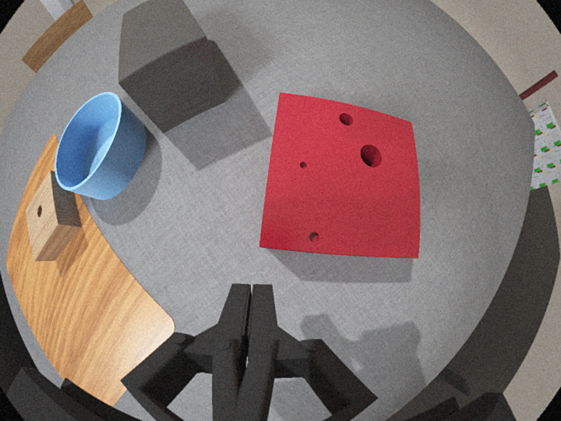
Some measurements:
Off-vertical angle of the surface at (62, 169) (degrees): 0
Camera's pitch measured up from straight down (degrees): 9
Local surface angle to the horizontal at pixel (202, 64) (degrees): 90
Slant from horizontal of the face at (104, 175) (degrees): 90
